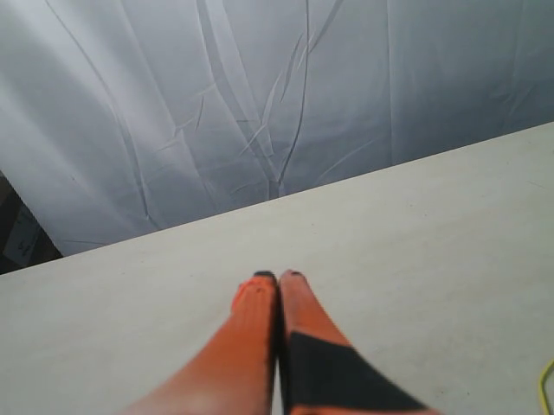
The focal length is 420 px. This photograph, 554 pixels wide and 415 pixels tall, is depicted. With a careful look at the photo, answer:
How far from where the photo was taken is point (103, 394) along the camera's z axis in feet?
1.704

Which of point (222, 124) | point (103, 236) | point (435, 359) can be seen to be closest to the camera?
point (435, 359)

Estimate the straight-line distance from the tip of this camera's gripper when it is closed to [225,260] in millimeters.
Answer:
546

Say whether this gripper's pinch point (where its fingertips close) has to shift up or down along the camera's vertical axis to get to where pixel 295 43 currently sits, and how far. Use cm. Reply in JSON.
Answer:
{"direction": "up", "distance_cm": 27.8}

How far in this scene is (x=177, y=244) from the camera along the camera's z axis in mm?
703

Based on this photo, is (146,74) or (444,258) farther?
(146,74)

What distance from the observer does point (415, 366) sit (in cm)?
47.6

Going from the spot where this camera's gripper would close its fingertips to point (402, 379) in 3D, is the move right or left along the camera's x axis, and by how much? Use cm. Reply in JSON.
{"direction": "right", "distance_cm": 13.6}

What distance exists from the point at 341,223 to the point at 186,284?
0.829ft

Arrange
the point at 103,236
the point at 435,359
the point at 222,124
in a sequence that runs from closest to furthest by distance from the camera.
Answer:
the point at 435,359, the point at 222,124, the point at 103,236

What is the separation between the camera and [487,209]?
2.088 ft

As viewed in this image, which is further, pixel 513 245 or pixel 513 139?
pixel 513 139

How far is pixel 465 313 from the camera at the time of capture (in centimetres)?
51.2

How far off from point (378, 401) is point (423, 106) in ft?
2.787

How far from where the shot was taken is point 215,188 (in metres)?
0.867

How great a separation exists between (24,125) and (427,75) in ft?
2.335

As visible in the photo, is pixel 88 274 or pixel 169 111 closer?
pixel 88 274

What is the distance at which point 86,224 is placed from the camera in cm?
83.0

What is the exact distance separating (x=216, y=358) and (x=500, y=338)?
1.653ft

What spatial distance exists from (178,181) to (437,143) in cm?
54.2

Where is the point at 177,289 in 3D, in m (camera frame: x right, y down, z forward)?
(-0.143, 0.148, 0.627)

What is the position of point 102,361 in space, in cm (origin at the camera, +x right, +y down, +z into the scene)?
(-22.3, 22.4, 55.5)

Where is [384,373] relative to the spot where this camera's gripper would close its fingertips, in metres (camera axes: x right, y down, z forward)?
(0.119, 0.174, 0.356)

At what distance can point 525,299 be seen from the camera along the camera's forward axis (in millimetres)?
511

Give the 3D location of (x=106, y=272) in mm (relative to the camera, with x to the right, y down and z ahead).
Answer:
(-268, 135, 683)

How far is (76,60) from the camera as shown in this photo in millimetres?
678

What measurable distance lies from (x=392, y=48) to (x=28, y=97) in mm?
614
